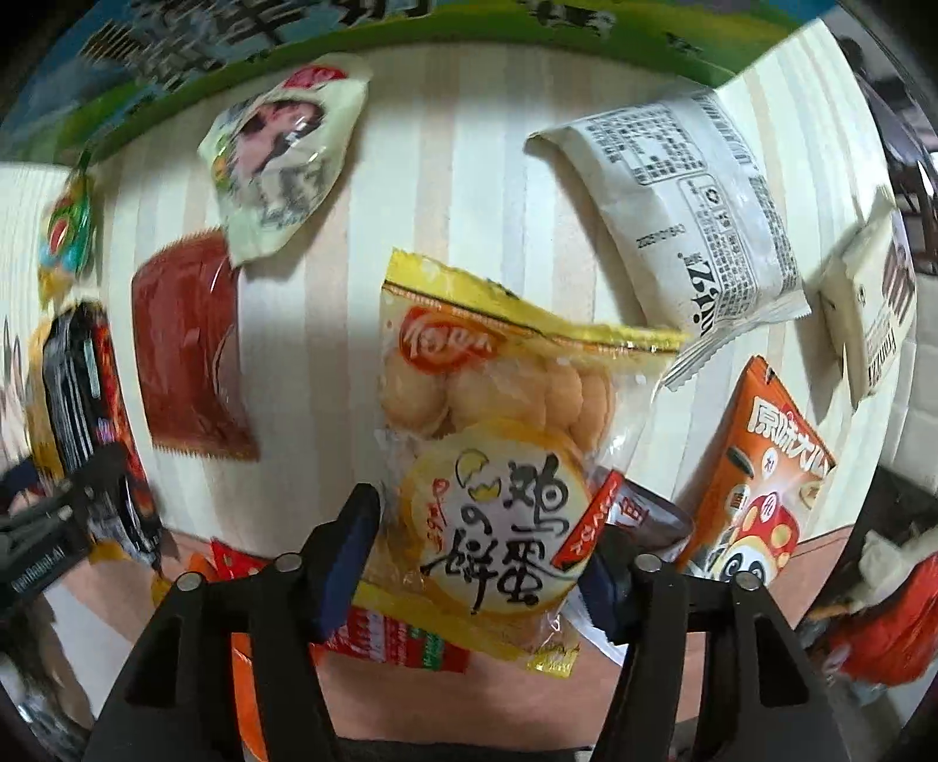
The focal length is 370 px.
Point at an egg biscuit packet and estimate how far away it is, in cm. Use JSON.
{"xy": [506, 403], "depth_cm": 7.4}
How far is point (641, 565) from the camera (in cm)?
7.0
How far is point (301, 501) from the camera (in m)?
0.131
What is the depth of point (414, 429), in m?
0.079
